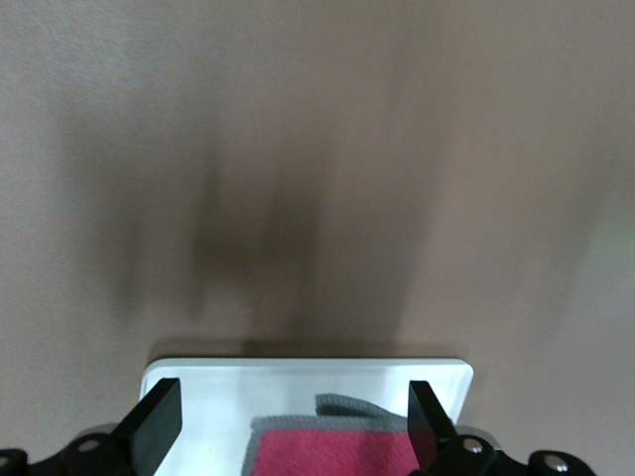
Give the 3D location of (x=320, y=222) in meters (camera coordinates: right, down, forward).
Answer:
(0.000, -0.012, 0.232)

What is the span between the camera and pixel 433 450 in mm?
115

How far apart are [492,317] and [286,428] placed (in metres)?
0.21

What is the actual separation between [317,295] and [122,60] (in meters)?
0.16

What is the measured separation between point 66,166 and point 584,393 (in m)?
0.49

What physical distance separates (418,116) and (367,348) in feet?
0.52

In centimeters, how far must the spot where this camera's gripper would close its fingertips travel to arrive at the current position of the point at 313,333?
8.7

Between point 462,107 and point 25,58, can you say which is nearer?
point 25,58

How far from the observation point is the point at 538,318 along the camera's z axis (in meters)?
0.33

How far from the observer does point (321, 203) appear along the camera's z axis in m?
0.23

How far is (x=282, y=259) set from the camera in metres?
0.23

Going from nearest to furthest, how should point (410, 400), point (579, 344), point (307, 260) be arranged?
1. point (410, 400)
2. point (307, 260)
3. point (579, 344)

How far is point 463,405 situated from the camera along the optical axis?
0.33m

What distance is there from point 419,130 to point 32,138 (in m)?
0.20

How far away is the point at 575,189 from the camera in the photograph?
30.8 cm

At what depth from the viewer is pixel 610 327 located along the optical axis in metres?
0.38

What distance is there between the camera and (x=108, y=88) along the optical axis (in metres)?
0.17

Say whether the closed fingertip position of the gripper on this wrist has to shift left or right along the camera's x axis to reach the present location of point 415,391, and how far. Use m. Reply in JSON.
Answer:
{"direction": "right", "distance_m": 0.044}

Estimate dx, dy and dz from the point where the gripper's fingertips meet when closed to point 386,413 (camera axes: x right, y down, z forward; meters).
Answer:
(0.042, 0.020, 0.019)

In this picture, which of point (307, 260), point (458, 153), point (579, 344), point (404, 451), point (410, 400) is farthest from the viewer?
point (579, 344)

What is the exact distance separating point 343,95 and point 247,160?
6.6 centimetres

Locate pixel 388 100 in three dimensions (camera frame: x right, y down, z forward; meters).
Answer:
(0.040, -0.084, 0.228)

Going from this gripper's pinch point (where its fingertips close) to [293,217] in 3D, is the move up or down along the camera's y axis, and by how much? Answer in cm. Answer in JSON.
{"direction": "up", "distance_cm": 7.7}

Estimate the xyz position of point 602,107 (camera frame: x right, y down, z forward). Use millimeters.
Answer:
(218, -104, 295)

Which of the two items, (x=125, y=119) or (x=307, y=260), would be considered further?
(x=307, y=260)

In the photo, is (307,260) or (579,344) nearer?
(307,260)

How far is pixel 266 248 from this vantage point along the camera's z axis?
22.4 centimetres
